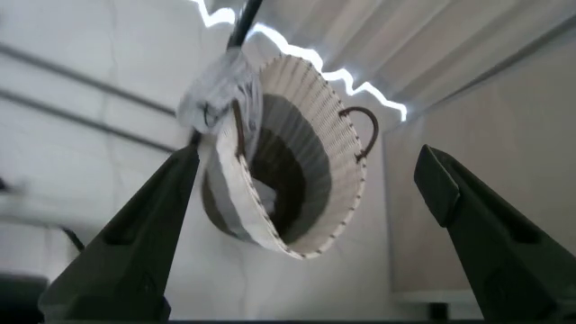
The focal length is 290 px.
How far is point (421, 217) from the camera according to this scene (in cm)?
118.6

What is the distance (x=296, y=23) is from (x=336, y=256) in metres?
1.027

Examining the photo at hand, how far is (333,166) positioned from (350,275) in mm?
535

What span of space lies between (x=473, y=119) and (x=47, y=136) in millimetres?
1467

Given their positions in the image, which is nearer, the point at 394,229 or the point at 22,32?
the point at 22,32

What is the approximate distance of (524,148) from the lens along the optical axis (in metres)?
0.940

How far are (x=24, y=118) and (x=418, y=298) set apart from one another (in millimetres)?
1433

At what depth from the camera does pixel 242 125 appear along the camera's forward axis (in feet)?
1.856

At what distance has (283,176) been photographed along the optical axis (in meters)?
1.037

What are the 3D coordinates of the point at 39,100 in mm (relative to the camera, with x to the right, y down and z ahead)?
(-745, -185, 867)

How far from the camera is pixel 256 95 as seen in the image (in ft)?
1.990

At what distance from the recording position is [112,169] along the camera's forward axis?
88.7cm

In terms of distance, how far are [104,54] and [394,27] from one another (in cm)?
115.4

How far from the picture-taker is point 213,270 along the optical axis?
906 mm

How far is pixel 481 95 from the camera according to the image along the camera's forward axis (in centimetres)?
113.3

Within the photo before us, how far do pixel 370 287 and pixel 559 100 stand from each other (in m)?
0.900

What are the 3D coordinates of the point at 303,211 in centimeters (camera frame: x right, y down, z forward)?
(5.5, 15.2, 90.0)

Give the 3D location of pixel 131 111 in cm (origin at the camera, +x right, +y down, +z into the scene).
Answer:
(-52.3, -17.2, 98.2)

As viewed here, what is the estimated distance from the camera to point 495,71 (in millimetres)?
1220

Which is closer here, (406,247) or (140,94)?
(140,94)

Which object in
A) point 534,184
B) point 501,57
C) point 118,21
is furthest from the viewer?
point 501,57

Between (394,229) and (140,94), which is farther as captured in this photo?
(394,229)

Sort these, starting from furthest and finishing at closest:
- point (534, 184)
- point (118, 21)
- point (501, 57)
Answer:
point (501, 57)
point (118, 21)
point (534, 184)
